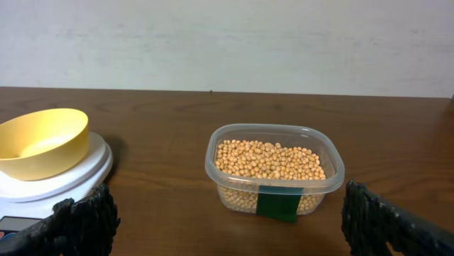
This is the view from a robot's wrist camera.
Prompt: Would the gripper be moving away from the bowl at column 45, row 141 if it shifted to the right?
Response: Yes.

Prompt: Is the scale at column 29, row 198 currently positioned right of the claw?
Response: No.

Prompt: The bowl at column 45, row 141 won't move. To reach it, does the scale at column 29, row 198 go up or down in the image?
Response: Up.

